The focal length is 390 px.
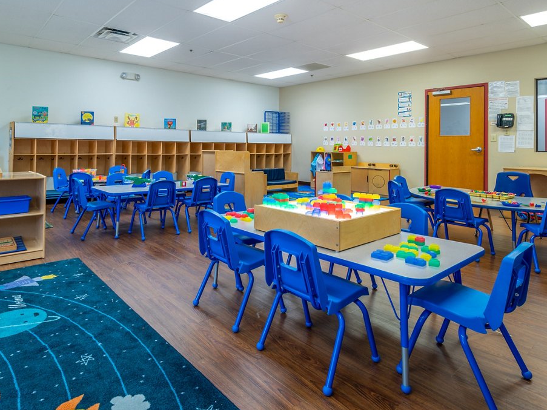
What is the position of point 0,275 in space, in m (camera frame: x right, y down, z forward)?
(-2.60, 0.67, 3.46)

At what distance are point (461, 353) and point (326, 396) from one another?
969 millimetres

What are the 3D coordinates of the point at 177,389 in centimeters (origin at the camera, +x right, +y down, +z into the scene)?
(-49, 93, 187)

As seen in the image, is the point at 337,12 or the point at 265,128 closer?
the point at 337,12

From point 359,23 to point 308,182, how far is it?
5.38 m

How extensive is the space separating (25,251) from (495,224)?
6703mm

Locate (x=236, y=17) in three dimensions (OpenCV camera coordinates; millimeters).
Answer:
(-519, -2537, 5388)

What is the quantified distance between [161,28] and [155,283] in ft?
13.9

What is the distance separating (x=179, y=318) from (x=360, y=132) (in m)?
7.75

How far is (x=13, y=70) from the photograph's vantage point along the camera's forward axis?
682 cm

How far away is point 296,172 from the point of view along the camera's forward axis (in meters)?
10.7

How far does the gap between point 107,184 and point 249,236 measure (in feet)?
14.1

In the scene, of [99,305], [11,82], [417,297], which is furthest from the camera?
[11,82]

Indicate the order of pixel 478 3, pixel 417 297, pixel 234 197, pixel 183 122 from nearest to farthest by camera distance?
1. pixel 417 297
2. pixel 234 197
3. pixel 478 3
4. pixel 183 122

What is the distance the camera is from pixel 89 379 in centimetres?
192

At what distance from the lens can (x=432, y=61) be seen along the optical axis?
26.7ft

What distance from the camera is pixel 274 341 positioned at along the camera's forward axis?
244 centimetres

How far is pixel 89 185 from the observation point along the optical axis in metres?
5.54

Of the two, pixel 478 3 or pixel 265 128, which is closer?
pixel 478 3

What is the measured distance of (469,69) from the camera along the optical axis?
7730 mm

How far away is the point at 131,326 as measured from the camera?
2.52 metres

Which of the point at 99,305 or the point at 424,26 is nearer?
the point at 99,305

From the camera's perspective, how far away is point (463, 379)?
210 cm
